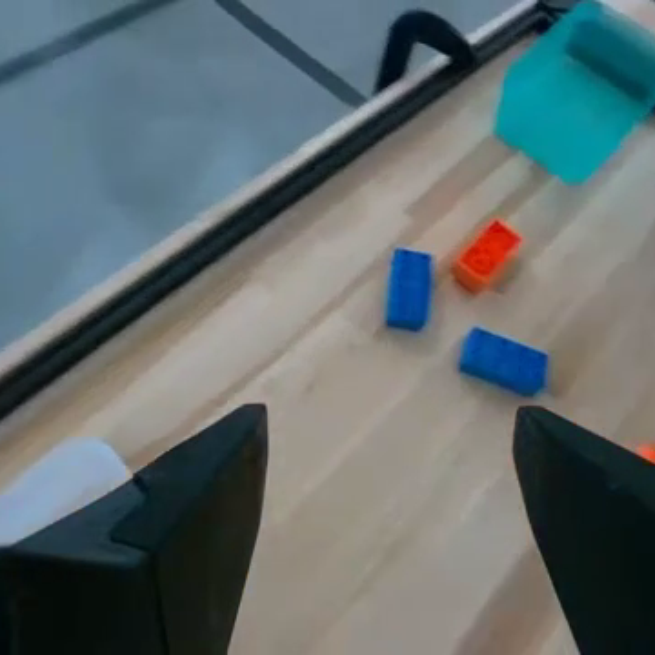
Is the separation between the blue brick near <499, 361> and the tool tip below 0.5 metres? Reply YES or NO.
YES
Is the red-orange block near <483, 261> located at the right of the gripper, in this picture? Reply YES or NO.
YES
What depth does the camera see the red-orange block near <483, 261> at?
0.488 metres
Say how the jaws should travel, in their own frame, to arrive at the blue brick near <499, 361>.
right 0.104 metres, down 0.118 metres, forward 0.318 metres
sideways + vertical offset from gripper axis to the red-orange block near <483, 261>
right 0.100 metres, down 0.055 metres
